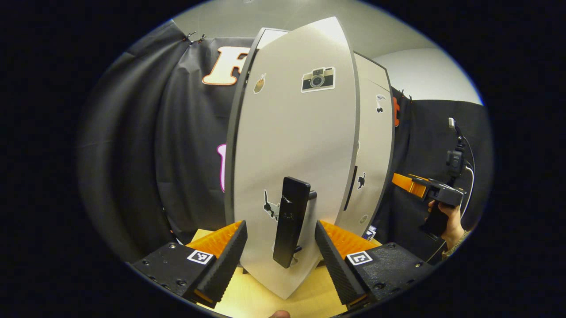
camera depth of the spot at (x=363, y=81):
12 inches
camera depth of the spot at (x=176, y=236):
20 inches
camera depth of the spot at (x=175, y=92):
16 inches
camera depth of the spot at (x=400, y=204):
30 inches
